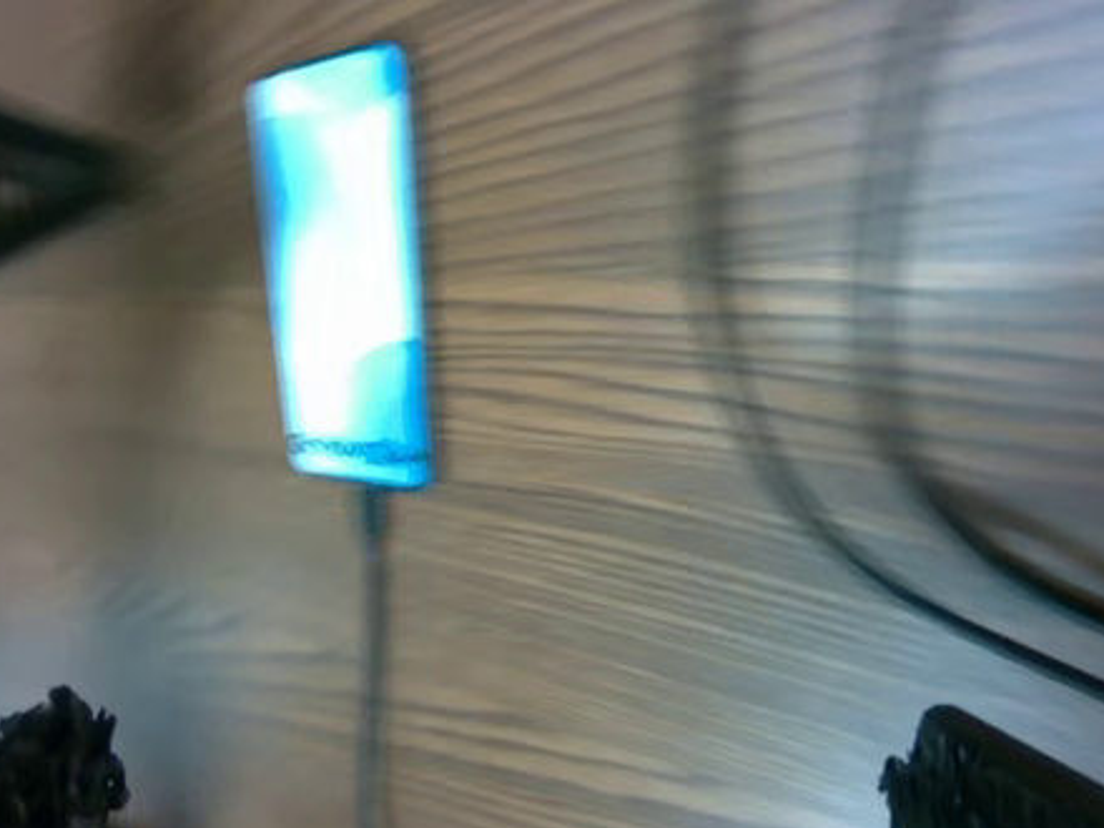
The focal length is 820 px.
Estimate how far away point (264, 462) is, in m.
0.372
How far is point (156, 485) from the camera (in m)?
0.432
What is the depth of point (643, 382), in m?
0.251
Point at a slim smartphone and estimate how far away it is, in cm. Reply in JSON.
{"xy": [329, 109], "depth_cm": 29.0}
